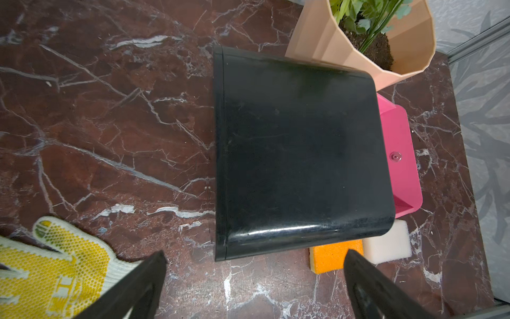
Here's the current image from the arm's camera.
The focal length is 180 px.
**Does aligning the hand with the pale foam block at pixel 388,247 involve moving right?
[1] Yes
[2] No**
1

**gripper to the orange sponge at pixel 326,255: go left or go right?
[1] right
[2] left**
1

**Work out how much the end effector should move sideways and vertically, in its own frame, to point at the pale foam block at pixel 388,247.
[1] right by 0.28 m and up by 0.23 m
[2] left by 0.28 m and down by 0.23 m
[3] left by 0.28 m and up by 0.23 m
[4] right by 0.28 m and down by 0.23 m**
4

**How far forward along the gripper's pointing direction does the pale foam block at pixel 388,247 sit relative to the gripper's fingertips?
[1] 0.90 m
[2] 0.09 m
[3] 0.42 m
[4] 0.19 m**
4

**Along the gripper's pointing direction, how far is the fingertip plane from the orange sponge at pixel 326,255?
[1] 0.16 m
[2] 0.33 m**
1

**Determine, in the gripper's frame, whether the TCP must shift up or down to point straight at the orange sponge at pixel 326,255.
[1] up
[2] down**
2

